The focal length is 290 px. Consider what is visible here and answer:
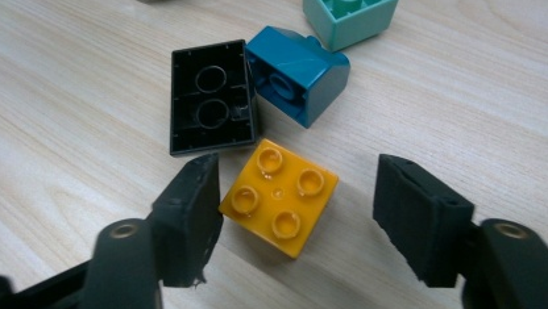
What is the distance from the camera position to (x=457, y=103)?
0.416 ft

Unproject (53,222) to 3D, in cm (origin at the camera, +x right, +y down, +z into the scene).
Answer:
(-9.7, 3.0, 12.5)

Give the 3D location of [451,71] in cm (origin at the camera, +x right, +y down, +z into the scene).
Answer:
(8.3, -3.9, 13.3)

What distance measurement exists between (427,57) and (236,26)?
9.8cm

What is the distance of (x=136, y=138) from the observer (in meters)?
0.136

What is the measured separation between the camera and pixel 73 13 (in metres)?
0.172

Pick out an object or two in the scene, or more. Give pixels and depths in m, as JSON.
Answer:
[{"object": "yellow block", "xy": [279, 196], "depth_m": 0.099}, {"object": "dark blue block", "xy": [297, 72], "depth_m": 0.103}, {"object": "black block", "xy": [211, 96], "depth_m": 0.116}, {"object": "green block", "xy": [349, 17], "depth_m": 0.123}]

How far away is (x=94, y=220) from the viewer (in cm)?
12.3

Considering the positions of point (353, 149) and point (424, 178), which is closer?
point (424, 178)

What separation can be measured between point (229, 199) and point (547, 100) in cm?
14.1

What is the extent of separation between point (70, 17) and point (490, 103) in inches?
9.07

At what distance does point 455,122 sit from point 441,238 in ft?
0.258

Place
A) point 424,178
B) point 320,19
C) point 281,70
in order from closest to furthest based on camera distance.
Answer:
point 424,178
point 281,70
point 320,19

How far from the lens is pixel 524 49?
0.134m

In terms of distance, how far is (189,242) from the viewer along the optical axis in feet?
0.210

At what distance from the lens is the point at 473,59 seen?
13.4 centimetres

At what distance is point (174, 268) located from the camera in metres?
0.065

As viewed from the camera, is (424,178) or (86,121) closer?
(424,178)
